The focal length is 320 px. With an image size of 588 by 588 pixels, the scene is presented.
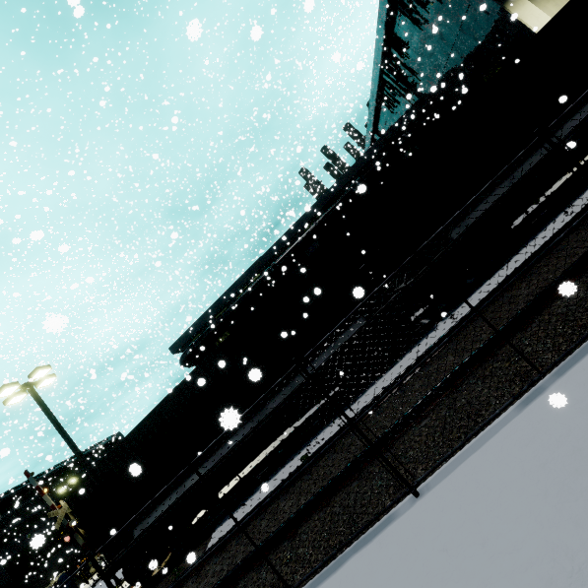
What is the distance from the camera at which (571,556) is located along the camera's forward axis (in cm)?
205

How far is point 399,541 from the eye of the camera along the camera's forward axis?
11.3 ft

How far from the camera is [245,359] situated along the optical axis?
9576 millimetres

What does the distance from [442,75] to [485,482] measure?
1123 inches

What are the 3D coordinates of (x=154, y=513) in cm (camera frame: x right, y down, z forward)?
(-446, 701, 1014)

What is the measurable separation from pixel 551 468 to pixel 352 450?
409 cm

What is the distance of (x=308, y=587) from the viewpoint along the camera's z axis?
159 inches

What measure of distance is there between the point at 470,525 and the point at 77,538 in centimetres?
2078

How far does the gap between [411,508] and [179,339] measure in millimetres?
27402

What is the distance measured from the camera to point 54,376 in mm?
16001

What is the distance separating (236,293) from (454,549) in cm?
2623

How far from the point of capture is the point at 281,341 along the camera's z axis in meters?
9.72

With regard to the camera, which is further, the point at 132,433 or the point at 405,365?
the point at 132,433

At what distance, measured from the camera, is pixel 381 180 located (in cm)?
1889

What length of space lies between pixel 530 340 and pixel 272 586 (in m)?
5.14

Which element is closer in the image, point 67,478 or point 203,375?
point 203,375

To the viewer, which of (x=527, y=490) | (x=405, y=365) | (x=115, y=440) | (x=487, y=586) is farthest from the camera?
(x=115, y=440)

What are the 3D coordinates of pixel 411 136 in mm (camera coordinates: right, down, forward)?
(9445, -12700, 25220)

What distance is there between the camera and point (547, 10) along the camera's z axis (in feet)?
53.0

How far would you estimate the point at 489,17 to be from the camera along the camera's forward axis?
17.0 m

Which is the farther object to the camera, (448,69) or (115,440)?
(115,440)

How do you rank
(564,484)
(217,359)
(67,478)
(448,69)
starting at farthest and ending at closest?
(67,478)
(448,69)
(217,359)
(564,484)

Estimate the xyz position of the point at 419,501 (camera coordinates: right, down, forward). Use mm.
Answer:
(1487, 2469, 3713)
